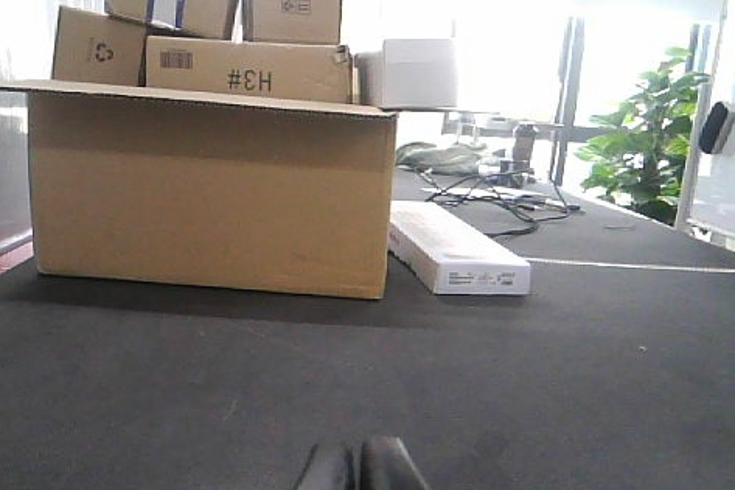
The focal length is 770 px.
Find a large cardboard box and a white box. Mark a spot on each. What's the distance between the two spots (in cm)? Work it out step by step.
Large cardboard box: at (159, 185), depth ≈ 94.4 cm
White box: at (414, 70), depth ≈ 85.9 cm
Difference in the image plane ≈ 32.8 cm
Depth difference = 94.4 - 85.9 = 8.5 cm
Straight-line distance = sqrt(difference in the image plane^2 + depth difference^2) = sqrt(32.8^2 + 8.5^2) = 33.9 cm
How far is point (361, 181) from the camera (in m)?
0.94
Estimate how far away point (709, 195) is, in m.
1.73
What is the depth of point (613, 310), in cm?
103.5
